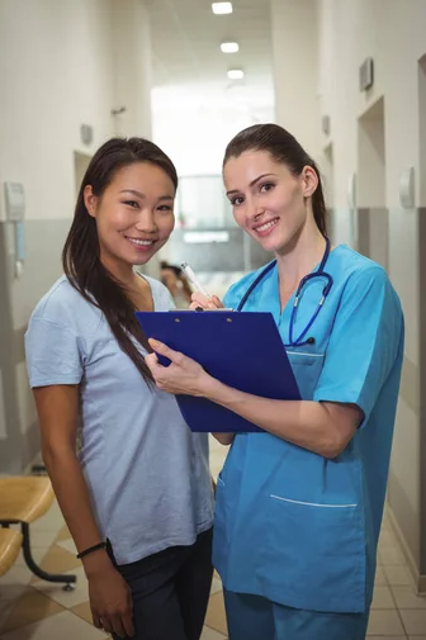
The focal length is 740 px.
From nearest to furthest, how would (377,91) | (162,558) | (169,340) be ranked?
1. (169,340)
2. (162,558)
3. (377,91)

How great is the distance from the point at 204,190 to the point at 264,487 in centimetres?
1274

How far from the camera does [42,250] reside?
4.82m

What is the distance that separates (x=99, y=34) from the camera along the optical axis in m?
6.57

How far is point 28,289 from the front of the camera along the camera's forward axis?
4552 mm

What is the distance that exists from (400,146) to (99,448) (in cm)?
228

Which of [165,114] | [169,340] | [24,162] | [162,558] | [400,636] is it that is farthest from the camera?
[165,114]

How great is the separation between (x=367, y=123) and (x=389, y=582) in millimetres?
2667

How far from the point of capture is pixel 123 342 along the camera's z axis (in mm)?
1433

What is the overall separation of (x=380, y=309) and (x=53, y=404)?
627 millimetres

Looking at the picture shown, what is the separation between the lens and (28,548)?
3.09m

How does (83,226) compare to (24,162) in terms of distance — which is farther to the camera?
(24,162)

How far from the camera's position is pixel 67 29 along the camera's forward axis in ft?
18.0

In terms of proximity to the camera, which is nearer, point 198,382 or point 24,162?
point 198,382

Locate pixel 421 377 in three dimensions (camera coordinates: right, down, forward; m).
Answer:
(0.83, 0.23, 2.92)

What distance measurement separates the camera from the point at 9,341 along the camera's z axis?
4170 millimetres

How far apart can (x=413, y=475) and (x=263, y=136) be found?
7.11 ft

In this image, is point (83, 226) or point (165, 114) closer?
point (83, 226)

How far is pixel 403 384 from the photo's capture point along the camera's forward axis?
335cm

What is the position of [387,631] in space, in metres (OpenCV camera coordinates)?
(0.65, 1.16, 2.74)

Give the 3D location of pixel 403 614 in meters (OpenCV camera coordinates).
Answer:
(0.74, 1.14, 2.87)

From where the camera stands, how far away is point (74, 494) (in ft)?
4.59

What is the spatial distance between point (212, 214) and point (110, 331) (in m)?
12.1
